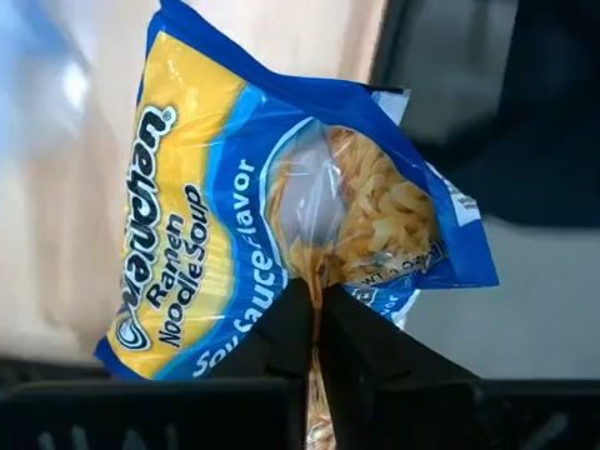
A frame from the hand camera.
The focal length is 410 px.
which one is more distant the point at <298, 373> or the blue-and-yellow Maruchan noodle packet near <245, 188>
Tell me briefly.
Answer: Looks like the blue-and-yellow Maruchan noodle packet near <245, 188>.
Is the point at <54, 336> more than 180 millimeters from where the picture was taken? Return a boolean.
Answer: True
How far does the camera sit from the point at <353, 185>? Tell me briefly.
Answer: About 119 millimeters from the camera.
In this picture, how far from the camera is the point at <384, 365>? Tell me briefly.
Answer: Approximately 63 millimeters.
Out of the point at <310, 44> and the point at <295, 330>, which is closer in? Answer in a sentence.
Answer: The point at <295, 330> is nearer.
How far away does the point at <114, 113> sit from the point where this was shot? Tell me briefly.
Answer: Depth: 268 millimeters.
